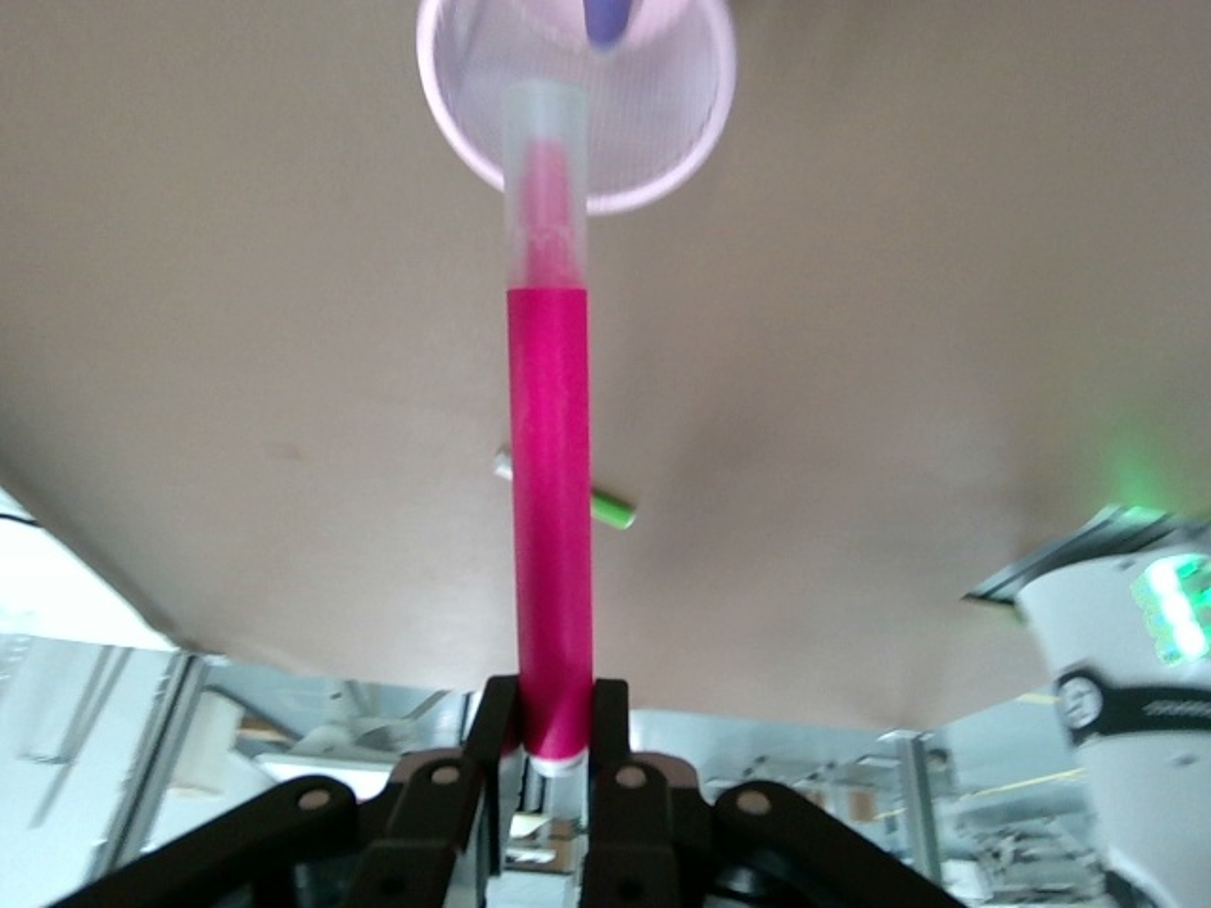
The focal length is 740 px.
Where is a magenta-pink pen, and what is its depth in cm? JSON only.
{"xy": [544, 112], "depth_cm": 12.8}
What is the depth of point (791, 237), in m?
0.362
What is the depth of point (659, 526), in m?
0.631
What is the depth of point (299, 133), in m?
0.332
